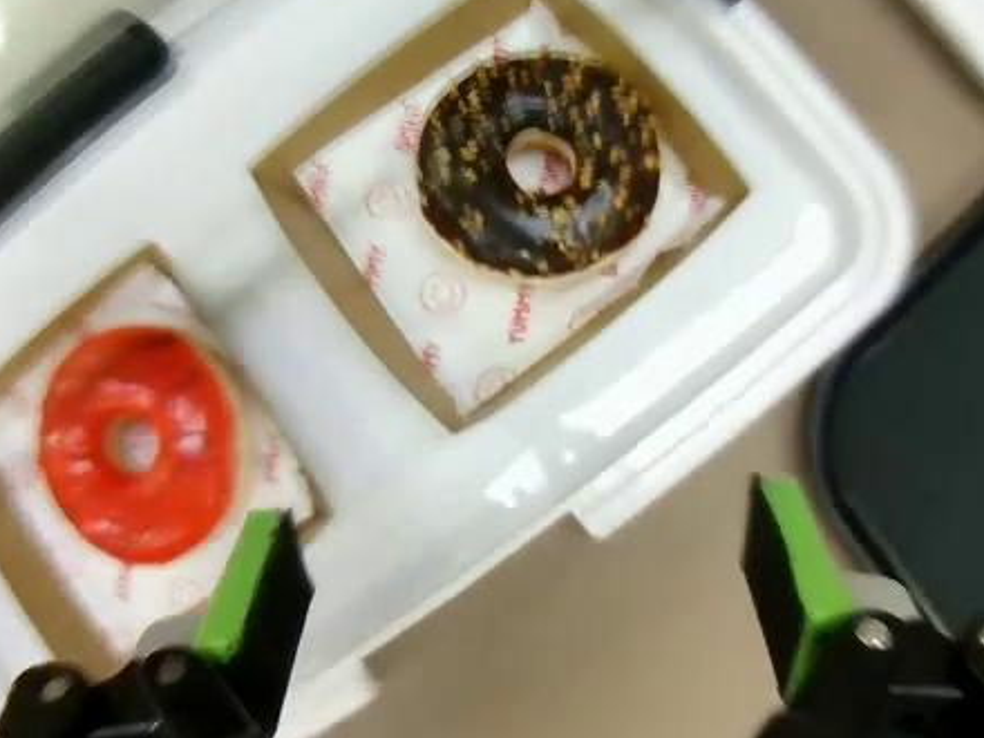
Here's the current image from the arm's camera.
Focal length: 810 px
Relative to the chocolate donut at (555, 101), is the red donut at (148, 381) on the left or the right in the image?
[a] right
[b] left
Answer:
b
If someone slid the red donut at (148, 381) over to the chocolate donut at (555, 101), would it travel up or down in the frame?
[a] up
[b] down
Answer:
a
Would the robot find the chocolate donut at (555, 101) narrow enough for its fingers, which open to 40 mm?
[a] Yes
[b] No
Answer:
b
